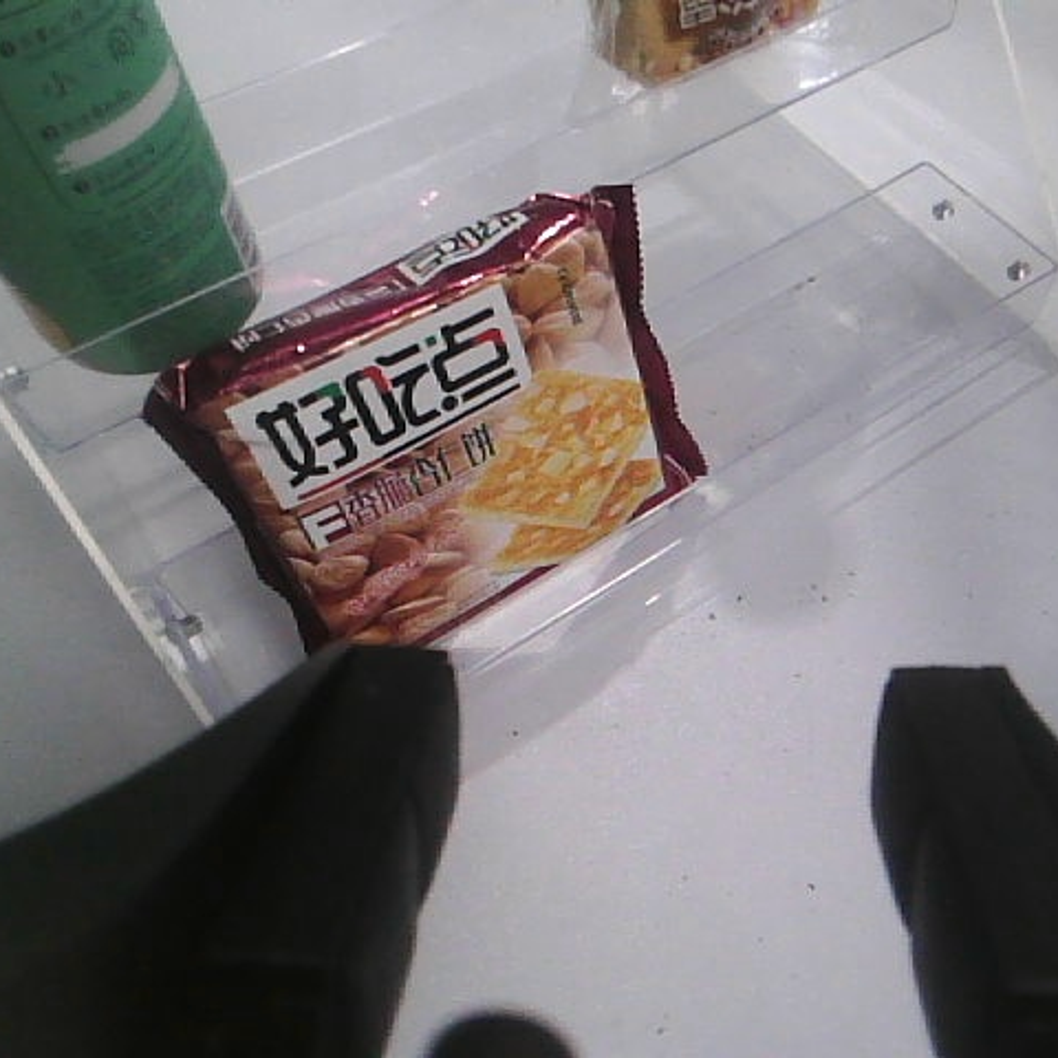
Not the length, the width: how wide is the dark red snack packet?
About 0.137m

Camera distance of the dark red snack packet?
About 0.313m

